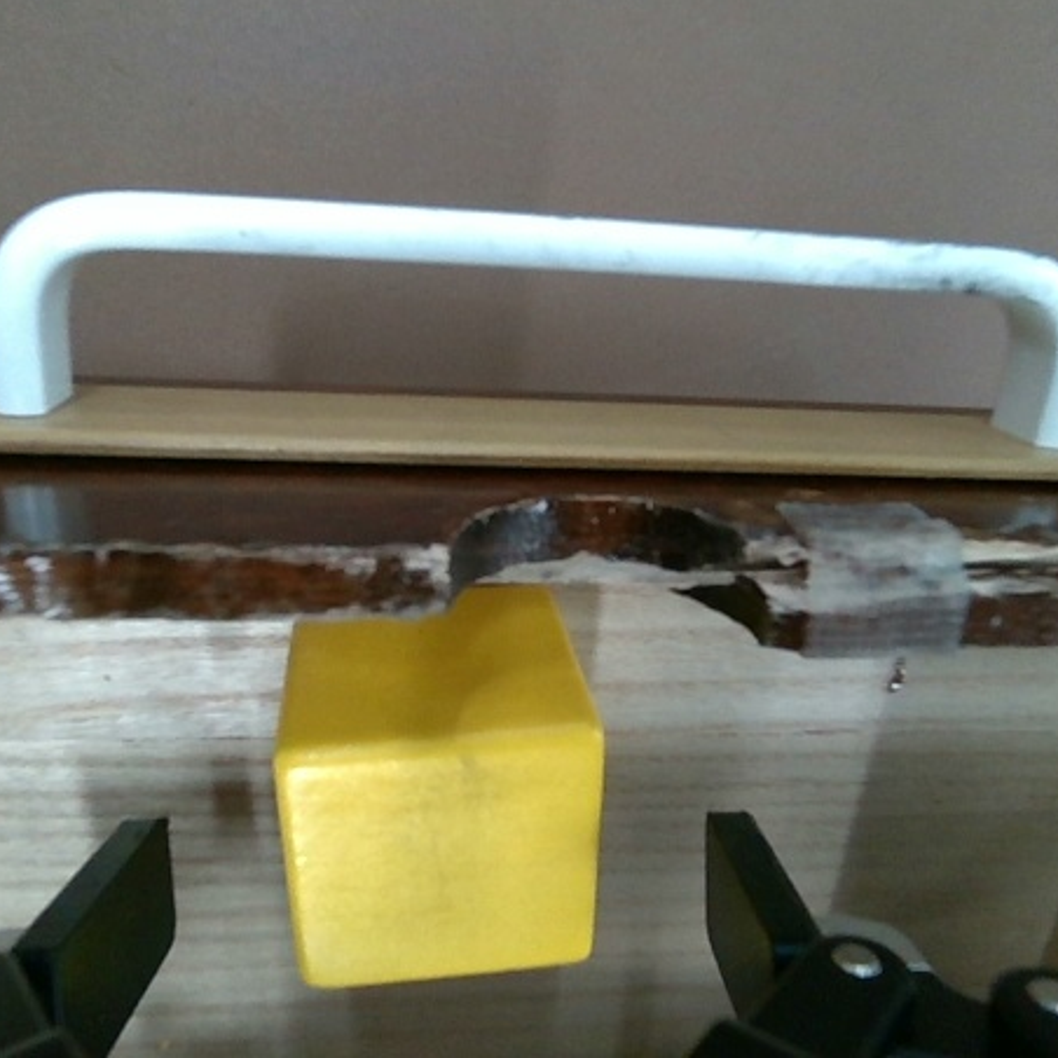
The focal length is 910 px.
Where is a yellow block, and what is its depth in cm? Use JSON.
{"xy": [438, 787], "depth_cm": 13.4}
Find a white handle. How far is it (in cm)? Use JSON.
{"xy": [541, 251], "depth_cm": 12.5}
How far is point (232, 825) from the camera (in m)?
0.193
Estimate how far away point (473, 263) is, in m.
0.126
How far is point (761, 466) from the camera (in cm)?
13.1
